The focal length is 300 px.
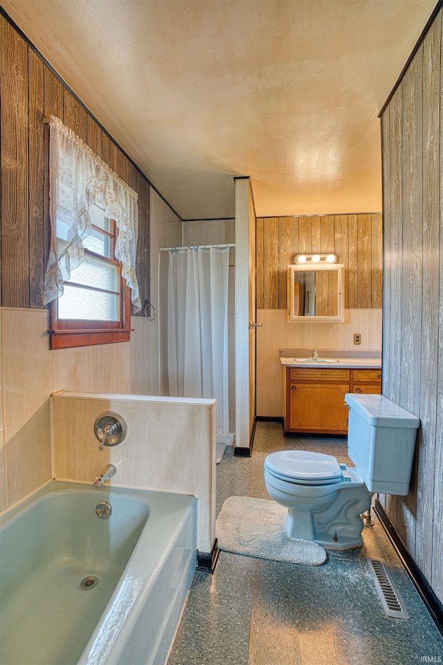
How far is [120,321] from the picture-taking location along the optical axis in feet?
7.41

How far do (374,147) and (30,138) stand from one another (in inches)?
87.9

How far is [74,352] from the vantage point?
67.4 inches

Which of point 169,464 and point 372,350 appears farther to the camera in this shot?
point 372,350

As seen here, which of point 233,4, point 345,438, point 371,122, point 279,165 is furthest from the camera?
point 345,438

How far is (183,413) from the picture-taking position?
1.46 meters

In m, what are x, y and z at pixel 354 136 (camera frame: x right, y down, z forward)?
(0.93, -1.36, 2.12)

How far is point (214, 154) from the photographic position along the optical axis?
2.33 meters

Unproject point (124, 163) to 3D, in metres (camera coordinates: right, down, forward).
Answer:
(-0.73, -1.26, 2.27)

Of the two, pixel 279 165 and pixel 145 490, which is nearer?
pixel 145 490

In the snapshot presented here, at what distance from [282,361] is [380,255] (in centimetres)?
169

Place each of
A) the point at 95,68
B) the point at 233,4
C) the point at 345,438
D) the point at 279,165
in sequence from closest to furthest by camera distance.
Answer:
the point at 233,4
the point at 95,68
the point at 279,165
the point at 345,438

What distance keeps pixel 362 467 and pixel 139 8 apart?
233 cm

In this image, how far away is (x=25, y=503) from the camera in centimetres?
135

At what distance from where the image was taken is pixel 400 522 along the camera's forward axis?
63.2 inches

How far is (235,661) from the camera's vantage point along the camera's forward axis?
1080 millimetres

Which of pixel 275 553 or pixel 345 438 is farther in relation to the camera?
pixel 345 438

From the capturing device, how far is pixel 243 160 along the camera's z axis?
2.41 meters

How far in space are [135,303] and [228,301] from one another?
3.28 ft

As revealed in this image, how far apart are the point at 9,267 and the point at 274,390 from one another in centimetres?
314

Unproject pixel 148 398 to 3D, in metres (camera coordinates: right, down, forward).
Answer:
(-0.37, 0.33, 1.53)

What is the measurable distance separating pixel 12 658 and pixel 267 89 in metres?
2.70

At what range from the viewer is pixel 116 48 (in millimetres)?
1425
